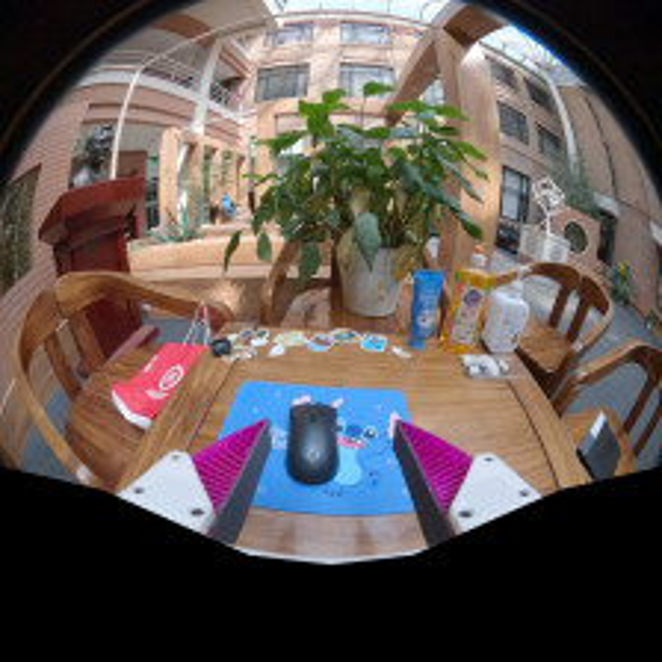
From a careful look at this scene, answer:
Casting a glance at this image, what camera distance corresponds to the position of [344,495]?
242 mm

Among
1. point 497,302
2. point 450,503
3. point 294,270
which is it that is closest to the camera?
point 450,503

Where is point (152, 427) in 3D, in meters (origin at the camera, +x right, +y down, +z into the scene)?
(-0.264, 0.143, 0.292)

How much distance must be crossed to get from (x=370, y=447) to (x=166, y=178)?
5800 millimetres

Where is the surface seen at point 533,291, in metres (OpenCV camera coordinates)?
(2.902, -0.560, 2.822)

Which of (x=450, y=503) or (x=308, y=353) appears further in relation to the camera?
(x=308, y=353)

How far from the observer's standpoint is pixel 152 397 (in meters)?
0.502

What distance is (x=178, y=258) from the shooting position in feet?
6.489

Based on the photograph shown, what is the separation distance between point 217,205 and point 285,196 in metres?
5.590

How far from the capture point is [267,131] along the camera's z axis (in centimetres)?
341.0

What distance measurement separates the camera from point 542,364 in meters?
0.717

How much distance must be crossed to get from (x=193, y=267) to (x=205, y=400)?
1812 millimetres

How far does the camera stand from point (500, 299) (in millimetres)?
451

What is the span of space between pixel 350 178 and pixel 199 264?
5.694ft

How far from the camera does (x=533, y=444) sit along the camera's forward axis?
272 mm

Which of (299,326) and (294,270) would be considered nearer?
(299,326)

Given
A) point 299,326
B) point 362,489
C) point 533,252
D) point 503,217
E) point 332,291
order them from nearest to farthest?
point 362,489, point 299,326, point 332,291, point 533,252, point 503,217

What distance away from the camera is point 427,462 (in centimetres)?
10.6

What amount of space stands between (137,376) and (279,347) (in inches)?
18.63

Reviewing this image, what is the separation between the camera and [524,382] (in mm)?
399

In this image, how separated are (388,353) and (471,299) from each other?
192 mm

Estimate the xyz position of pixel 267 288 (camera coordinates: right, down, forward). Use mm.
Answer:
(-213, -140, 840)

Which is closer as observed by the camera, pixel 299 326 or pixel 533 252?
pixel 299 326
